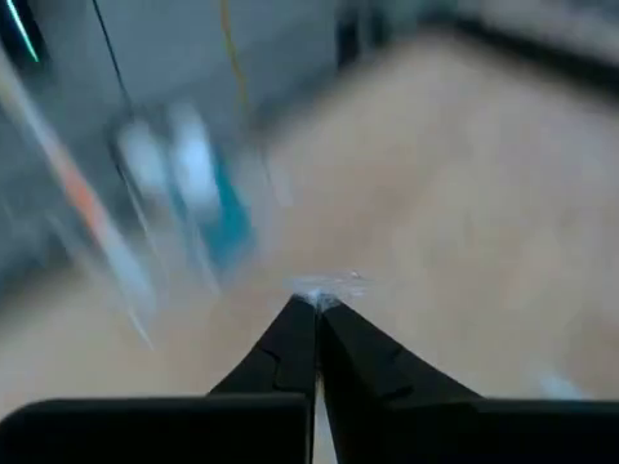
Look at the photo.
<question>Which is nearer to us in this shot, the surface at [234, 295] or the surface at [328, 90]?</question>
<answer>the surface at [234, 295]</answer>
<question>So how far away from us is the surface at [195, 297] in this picture? No need to be exact.</question>
<answer>~30 centimetres</answer>
<question>Quick one: depth of the surface at [283, 134]? No need to be exact.</question>
<answer>~42 centimetres</answer>
<question>Tell me the distance from the camera to the surface at [467, 251]. No need to be exact.</question>
<answer>~34 centimetres</answer>
<question>The surface at [328, 253] — depth? No need to be exact.</question>
<answer>~33 centimetres</answer>
